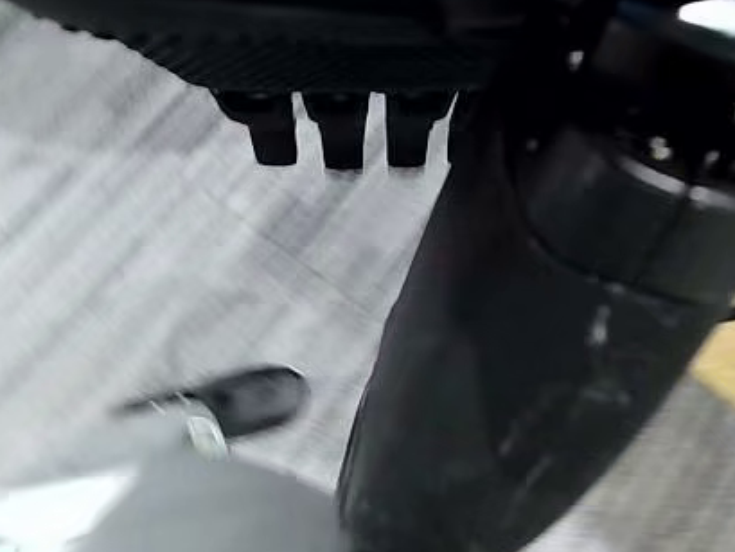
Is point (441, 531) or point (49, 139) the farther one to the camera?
point (49, 139)

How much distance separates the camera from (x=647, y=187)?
1.83 inches

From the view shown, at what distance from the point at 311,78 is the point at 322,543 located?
0.107 m

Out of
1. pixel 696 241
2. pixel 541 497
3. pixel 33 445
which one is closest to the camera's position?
pixel 696 241

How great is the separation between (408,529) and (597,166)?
6.5 centimetres

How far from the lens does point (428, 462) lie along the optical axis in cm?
7.8

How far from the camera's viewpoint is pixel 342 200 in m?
0.636

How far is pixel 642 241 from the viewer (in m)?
0.049

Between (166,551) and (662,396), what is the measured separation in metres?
0.140

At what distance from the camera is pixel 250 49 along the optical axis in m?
0.070

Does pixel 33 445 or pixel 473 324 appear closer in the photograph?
pixel 473 324

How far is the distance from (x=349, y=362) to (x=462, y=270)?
549 millimetres

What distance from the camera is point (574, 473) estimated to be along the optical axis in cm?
6.9

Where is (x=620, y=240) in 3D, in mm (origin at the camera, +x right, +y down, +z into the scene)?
(23, -3, 50)

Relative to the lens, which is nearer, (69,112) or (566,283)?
(566,283)

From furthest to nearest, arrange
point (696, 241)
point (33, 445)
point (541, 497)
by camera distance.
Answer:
point (33, 445), point (541, 497), point (696, 241)

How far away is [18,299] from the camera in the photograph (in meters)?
0.619

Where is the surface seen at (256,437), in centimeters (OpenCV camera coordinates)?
(-11.6, 16.8, 58.7)

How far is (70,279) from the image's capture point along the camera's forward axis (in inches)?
24.50

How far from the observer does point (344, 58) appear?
0.238ft

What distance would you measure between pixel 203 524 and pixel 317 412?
0.442m

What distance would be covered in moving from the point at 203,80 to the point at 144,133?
633 millimetres

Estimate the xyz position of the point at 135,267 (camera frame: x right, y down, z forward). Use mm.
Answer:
(-261, -11, 624)
